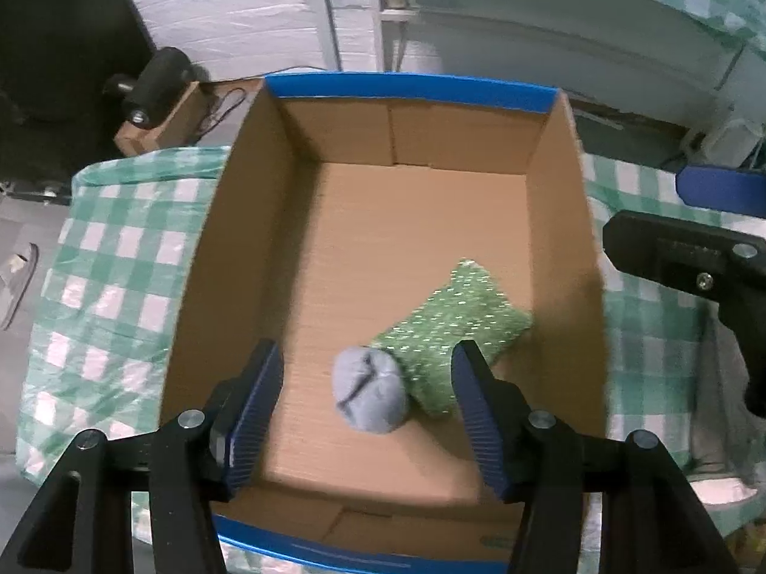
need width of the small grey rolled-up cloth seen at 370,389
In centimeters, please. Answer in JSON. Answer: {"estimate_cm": 4.7}
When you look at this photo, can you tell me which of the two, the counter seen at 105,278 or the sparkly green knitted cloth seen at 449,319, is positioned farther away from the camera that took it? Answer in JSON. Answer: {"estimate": "counter"}
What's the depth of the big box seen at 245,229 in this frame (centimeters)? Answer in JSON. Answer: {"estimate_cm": 25.8}
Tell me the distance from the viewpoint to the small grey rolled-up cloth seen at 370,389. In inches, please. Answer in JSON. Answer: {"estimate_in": 8.9}
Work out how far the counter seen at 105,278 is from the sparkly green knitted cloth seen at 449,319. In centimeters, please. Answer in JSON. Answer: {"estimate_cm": 35.0}
